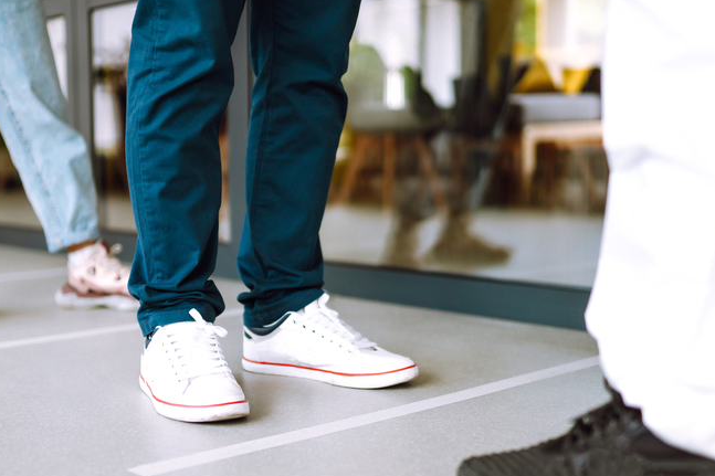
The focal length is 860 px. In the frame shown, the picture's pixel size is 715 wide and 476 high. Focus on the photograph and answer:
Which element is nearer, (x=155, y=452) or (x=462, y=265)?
(x=155, y=452)

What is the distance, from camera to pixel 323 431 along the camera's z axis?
1011 mm

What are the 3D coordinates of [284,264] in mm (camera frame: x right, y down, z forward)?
(-107, 39, 1254)

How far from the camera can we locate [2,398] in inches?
45.2

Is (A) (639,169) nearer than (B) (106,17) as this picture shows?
Yes

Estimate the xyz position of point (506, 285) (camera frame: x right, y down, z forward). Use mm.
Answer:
(302, 97, 1760)

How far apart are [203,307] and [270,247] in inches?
6.4

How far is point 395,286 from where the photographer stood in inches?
76.1

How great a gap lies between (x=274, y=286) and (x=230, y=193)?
1005mm

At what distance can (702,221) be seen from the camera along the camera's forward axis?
2.07ft

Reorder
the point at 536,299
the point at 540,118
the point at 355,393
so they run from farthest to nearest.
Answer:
the point at 540,118 > the point at 536,299 > the point at 355,393

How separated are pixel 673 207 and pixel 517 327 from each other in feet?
3.46

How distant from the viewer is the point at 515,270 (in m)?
2.49

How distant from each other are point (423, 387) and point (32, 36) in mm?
1152

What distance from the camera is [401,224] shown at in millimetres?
3114

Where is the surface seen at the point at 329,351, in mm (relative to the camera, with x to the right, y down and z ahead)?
(-39, 161, 1206)

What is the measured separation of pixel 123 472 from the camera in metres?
0.87

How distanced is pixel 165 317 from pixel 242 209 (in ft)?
3.58

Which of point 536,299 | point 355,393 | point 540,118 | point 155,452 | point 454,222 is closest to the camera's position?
point 155,452

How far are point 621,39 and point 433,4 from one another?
9.44ft

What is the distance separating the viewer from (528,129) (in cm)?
368

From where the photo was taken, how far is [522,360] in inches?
55.2
